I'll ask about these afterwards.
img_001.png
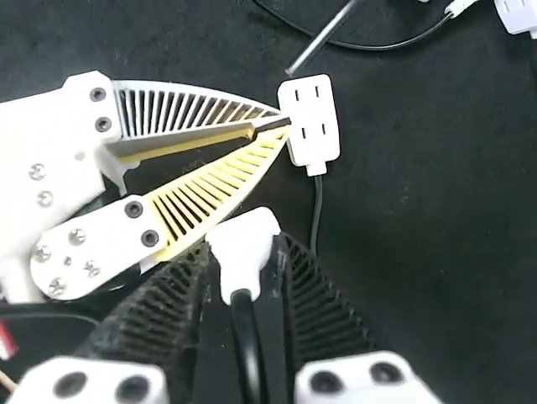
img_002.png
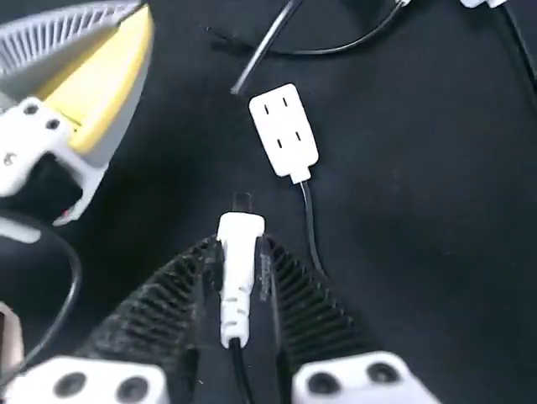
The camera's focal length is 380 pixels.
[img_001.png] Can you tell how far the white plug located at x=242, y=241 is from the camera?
~0.129 meters
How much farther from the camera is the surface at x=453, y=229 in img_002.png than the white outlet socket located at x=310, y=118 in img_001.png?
0.034 meters
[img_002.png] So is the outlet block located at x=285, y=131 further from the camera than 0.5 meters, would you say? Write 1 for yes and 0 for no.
0
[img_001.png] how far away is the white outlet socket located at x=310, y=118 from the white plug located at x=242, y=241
~0.112 meters
